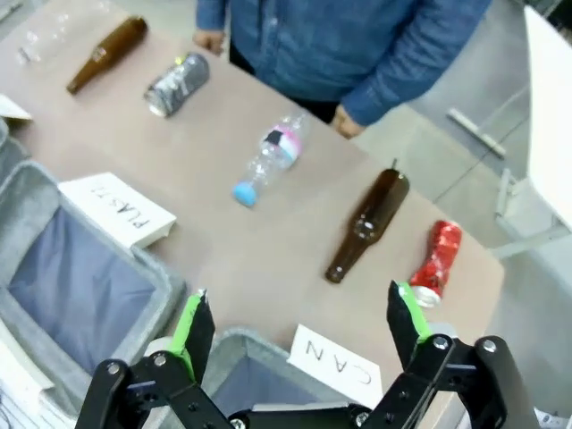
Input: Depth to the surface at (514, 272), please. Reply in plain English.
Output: Along the camera's viewing axis, the surface at (514, 272) is 1526 millimetres out.
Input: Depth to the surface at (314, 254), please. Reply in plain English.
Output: Along the camera's viewing axis, the surface at (314, 254) is 463 millimetres out.
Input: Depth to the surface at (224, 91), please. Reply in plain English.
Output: Along the camera's viewing axis, the surface at (224, 91) is 520 millimetres out.
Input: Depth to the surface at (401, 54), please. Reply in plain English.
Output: Along the camera's viewing axis, the surface at (401, 54) is 469 millimetres out.
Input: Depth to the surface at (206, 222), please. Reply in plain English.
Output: Along the camera's viewing axis, the surface at (206, 222) is 450 millimetres out.
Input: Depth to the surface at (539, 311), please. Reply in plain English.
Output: Along the camera's viewing axis, the surface at (539, 311) is 1487 millimetres out.
